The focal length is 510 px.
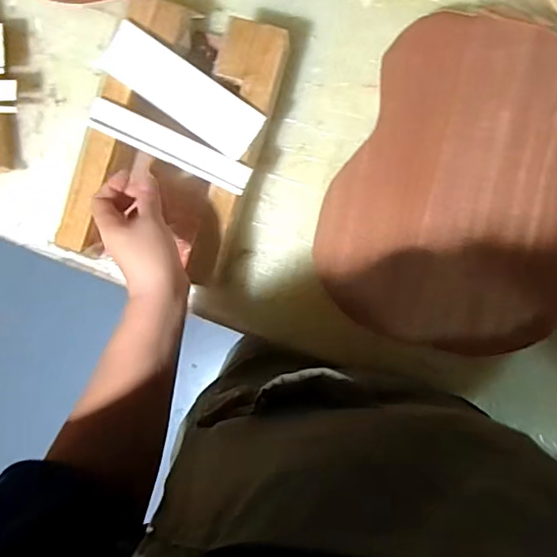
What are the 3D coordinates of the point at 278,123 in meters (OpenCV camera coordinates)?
(0.000, -0.172, 0.562)

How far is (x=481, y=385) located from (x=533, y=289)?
11.6 centimetres

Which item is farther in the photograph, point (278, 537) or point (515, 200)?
point (515, 200)

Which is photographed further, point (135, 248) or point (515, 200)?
point (515, 200)

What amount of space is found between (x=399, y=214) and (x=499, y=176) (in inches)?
3.97

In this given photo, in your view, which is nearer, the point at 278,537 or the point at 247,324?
the point at 278,537

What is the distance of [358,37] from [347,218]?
8.75 inches

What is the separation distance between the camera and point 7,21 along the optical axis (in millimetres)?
581

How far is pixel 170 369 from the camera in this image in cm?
43.5

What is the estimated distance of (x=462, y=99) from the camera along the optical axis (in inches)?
19.25

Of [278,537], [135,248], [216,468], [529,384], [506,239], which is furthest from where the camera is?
[529,384]

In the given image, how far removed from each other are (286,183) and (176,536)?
1.332ft

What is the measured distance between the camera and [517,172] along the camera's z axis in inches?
19.09

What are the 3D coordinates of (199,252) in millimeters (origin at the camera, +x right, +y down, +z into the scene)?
(-77, -25, 499)

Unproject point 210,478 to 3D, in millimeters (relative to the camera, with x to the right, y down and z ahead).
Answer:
(-34, 101, 256)

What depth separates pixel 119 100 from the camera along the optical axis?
1.696ft

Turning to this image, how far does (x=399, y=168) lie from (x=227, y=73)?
0.646 feet

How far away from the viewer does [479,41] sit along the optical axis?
0.487m

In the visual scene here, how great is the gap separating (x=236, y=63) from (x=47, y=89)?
9.25 inches

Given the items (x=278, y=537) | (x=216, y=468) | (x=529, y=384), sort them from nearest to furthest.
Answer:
(x=278, y=537)
(x=216, y=468)
(x=529, y=384)

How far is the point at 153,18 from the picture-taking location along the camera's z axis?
1.706ft

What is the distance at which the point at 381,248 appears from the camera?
495 mm

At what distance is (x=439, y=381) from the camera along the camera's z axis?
531mm
